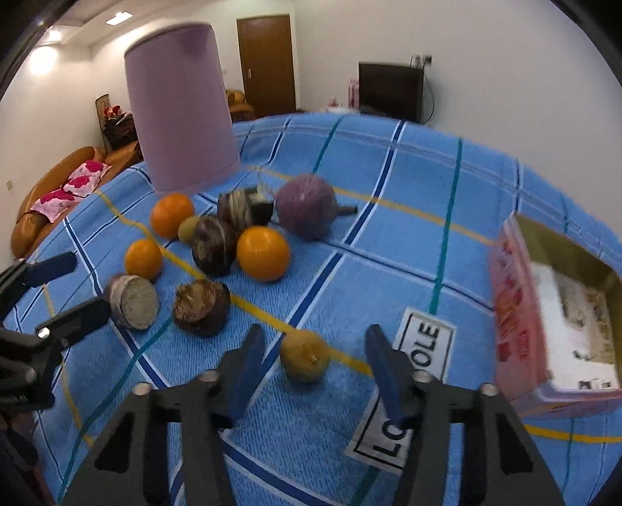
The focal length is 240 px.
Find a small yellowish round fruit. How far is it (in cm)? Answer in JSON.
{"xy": [305, 354], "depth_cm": 10.9}
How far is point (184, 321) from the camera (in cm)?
12.5
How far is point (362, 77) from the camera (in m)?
1.546
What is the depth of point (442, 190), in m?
0.214
